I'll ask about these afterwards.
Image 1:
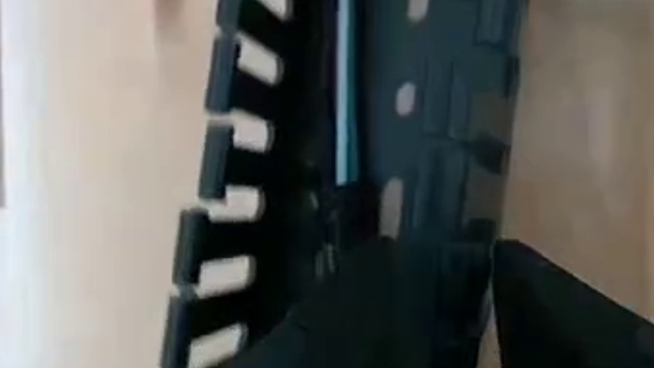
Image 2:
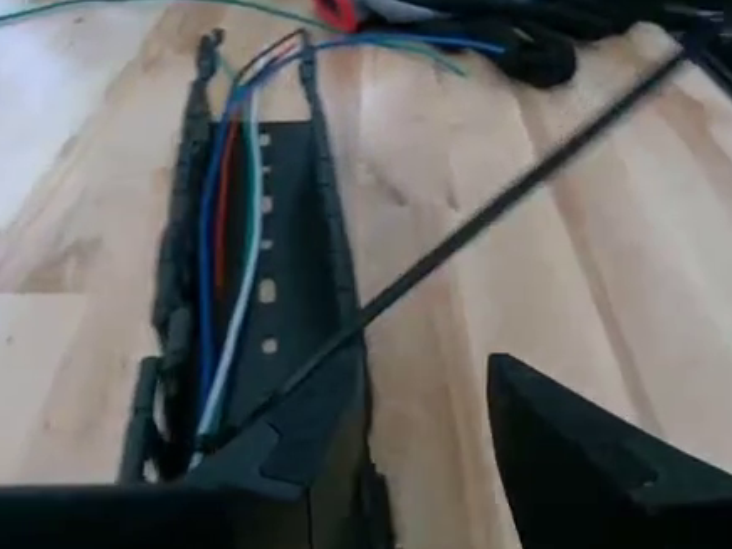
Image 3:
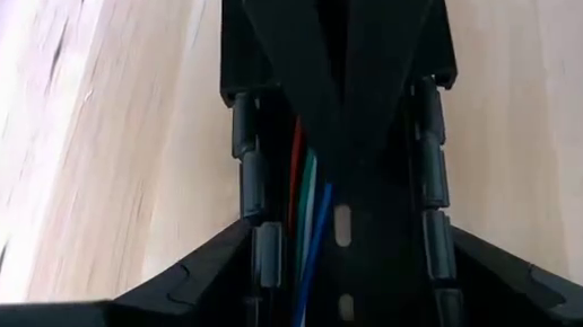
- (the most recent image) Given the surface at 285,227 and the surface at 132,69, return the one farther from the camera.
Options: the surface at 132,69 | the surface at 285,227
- the surface at 132,69
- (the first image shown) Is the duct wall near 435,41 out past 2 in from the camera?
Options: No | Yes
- Yes
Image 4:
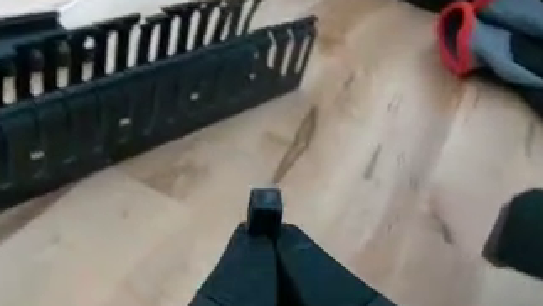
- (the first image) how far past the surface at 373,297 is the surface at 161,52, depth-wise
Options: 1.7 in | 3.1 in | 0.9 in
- 3.1 in
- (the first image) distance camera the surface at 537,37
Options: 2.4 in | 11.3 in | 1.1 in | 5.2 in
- 5.2 in
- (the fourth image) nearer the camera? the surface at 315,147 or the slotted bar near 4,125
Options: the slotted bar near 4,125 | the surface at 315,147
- the slotted bar near 4,125
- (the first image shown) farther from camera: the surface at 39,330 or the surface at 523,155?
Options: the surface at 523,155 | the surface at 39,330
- the surface at 39,330
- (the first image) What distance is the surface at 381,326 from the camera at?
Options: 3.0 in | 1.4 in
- 3.0 in
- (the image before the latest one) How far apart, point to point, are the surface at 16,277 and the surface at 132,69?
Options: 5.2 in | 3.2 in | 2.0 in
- 3.2 in
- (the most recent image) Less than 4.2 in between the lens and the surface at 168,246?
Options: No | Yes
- No
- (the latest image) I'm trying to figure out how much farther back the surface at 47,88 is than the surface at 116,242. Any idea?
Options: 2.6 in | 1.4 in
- 1.4 in
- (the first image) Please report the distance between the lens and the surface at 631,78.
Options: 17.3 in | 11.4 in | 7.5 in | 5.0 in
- 5.0 in
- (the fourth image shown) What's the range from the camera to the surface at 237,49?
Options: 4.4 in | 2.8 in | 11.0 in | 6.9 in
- 11.0 in
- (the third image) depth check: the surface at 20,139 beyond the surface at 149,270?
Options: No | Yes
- Yes
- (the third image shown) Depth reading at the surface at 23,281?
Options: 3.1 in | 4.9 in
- 4.9 in
